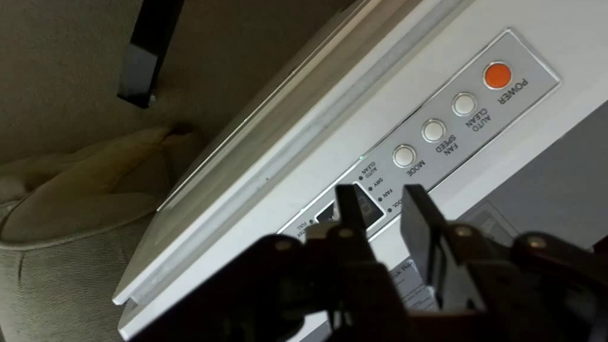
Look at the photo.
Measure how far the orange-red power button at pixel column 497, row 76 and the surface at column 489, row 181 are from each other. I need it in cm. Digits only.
6.8

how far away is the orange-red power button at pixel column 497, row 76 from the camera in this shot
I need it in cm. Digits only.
27.5

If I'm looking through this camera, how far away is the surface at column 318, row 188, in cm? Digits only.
31.5

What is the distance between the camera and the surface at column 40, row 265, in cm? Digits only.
51.3

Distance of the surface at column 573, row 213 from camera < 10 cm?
nope

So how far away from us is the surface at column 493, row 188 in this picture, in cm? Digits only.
29.1

